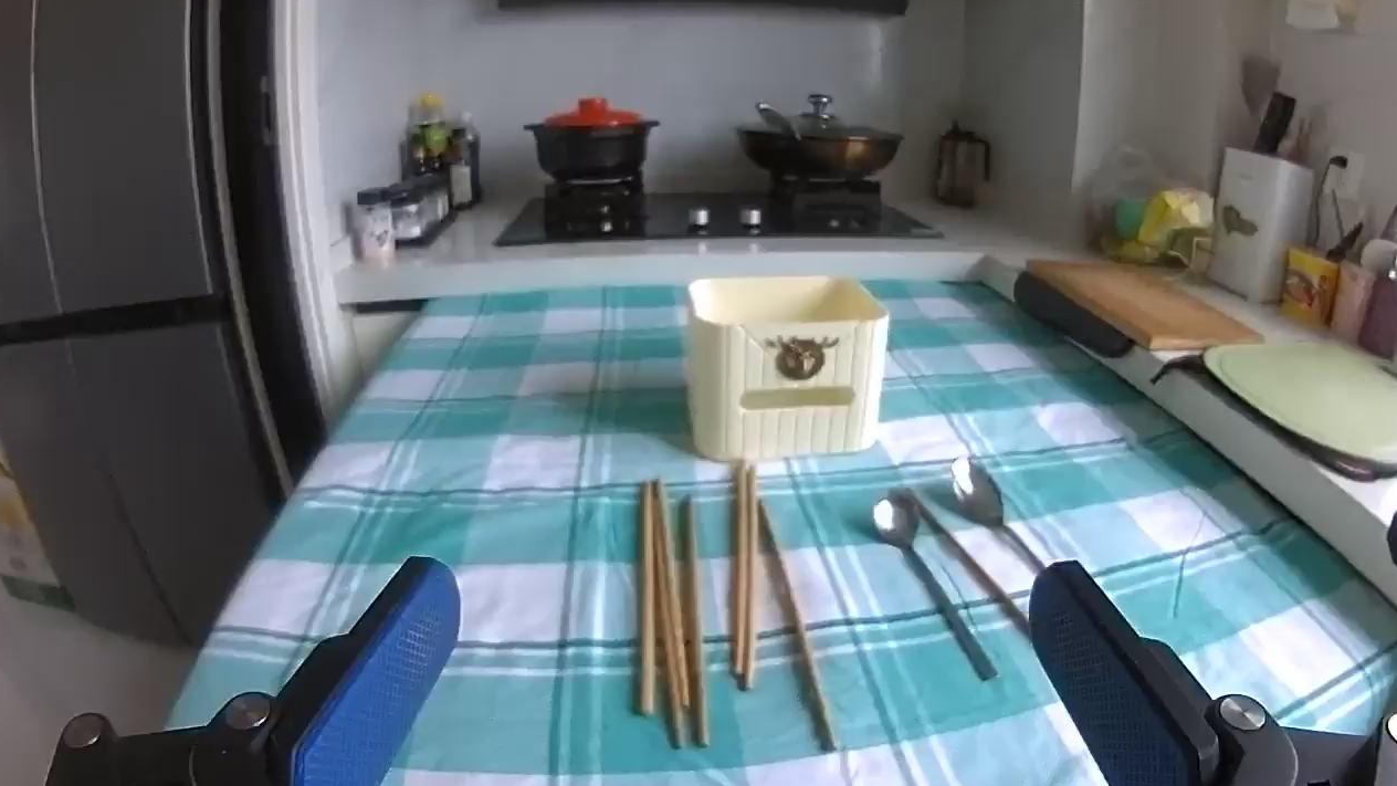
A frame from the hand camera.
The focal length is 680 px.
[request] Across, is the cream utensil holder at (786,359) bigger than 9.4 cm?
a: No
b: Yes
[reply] b
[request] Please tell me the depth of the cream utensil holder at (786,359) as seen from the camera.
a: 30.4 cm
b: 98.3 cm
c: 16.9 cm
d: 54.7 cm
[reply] d
